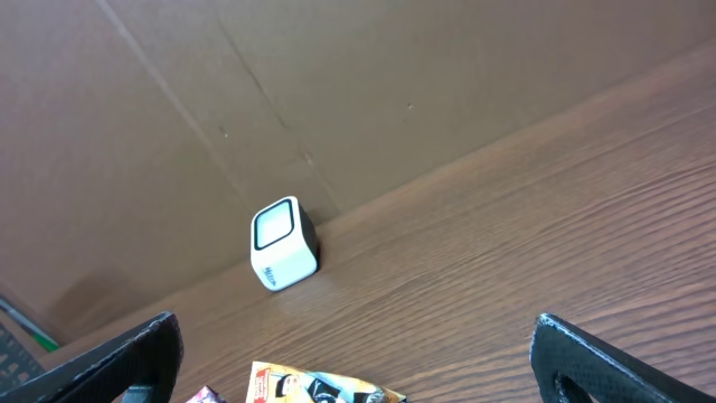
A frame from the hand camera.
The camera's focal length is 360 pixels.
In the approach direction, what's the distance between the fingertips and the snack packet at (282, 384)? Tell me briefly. It's 12.5 centimeters.
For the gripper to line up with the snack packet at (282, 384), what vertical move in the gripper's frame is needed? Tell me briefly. Nudge it 17.8 centimeters down.
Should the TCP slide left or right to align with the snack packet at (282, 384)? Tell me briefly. Left, as far as I can tell.
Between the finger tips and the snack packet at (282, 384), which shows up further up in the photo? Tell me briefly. The finger tips are further up in the photo.
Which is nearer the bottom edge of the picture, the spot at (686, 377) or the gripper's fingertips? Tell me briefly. The spot at (686, 377) is closer to the bottom edge than the gripper's fingertips.
